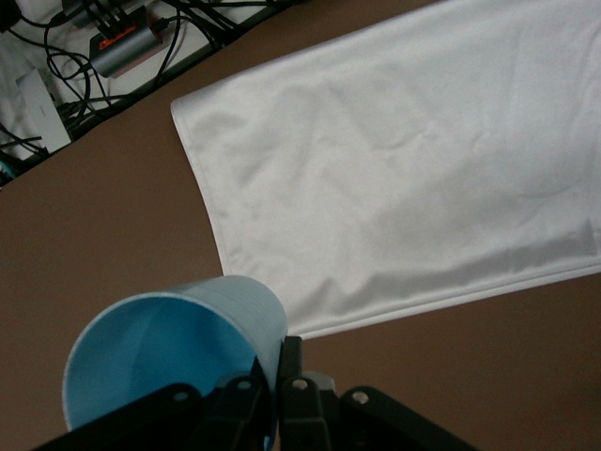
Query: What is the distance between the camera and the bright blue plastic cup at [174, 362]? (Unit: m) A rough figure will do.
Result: About 0.18 metres
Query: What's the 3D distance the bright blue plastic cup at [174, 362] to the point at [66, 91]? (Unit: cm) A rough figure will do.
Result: About 50 centimetres
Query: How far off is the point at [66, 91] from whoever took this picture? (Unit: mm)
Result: About 510 millimetres
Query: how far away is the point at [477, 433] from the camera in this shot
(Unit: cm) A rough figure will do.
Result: About 43 centimetres
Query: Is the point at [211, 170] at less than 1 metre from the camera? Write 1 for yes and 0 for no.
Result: 1
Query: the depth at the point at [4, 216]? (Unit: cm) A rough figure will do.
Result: About 52 centimetres
